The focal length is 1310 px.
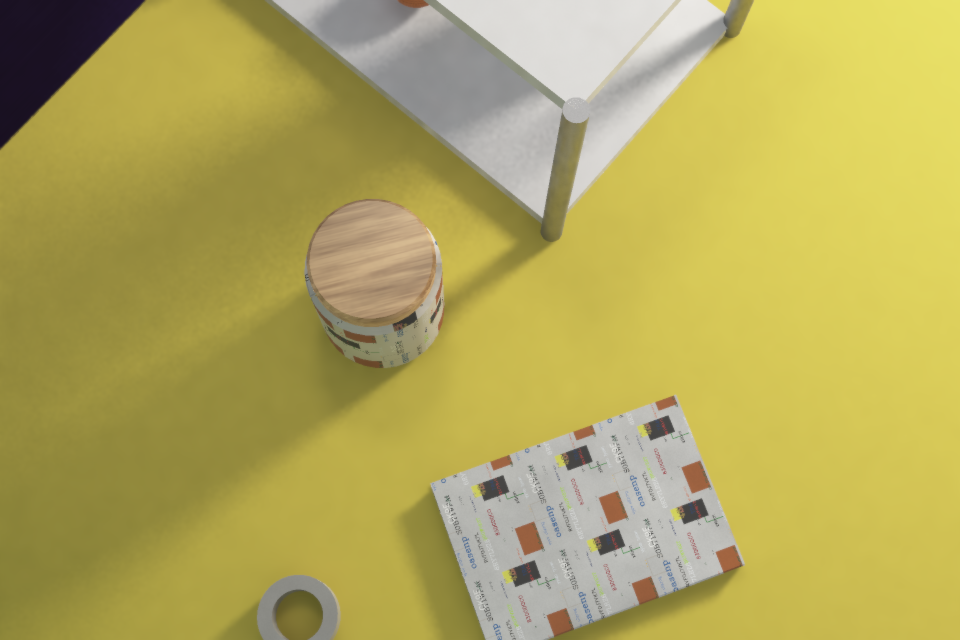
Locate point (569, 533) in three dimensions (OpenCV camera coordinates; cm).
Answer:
(5.7, 13.6, 83.5)

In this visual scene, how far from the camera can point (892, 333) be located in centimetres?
88.4

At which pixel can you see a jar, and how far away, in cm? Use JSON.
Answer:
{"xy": [376, 282], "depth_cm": 76.6}

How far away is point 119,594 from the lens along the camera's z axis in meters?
0.836

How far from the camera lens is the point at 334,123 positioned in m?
0.916

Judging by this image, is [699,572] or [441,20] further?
[441,20]

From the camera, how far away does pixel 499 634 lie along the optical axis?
2.688 feet

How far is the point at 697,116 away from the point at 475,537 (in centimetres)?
33.3

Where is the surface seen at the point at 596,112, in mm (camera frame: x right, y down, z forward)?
(81, -144, 908)

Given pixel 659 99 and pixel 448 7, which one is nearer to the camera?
pixel 448 7

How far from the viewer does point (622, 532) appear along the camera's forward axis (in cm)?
83.6

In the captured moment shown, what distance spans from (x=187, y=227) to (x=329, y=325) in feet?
0.529

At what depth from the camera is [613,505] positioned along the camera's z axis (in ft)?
2.756

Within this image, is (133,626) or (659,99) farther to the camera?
(659,99)

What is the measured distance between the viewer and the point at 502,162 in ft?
2.946

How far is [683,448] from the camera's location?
84.9cm

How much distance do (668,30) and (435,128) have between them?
180mm

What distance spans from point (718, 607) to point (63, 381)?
0.453 m
